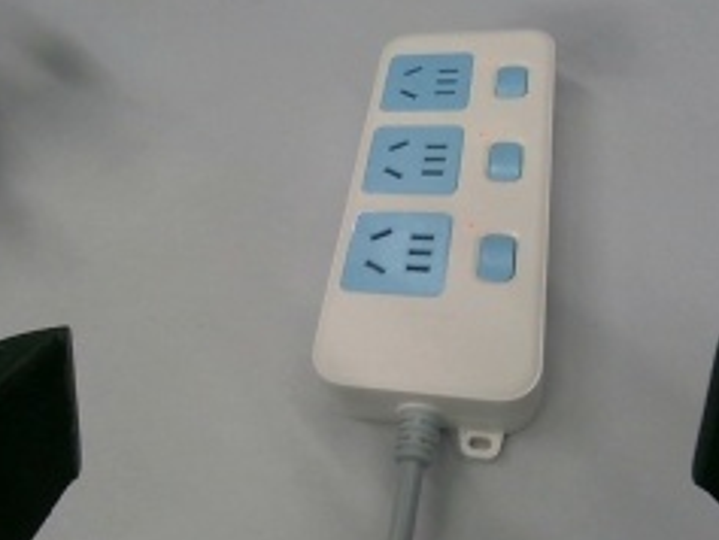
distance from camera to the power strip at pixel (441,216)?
Estimated at 0.230 metres.

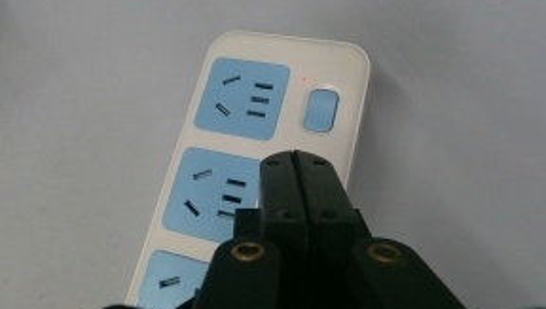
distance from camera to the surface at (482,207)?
Estimated at 0.168 metres.

